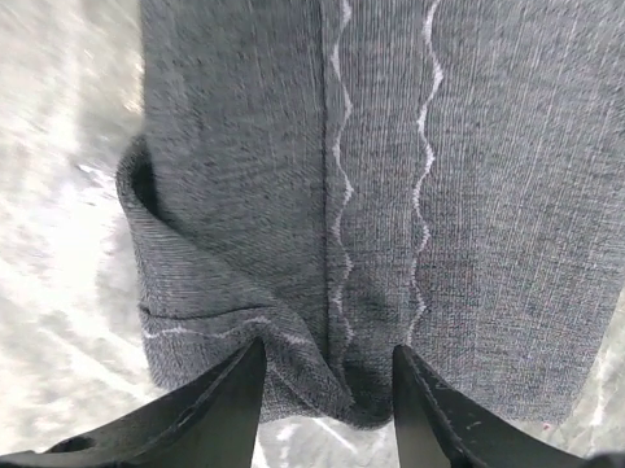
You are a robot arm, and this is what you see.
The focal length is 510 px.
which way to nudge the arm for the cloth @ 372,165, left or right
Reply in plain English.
With respect to the fingers, the cloth @ 372,165 is located on the right.
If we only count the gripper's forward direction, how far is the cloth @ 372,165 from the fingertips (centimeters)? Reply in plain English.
Depth-wise, along the approach, the cloth @ 372,165 lies in front of the fingers by 4.3 cm.
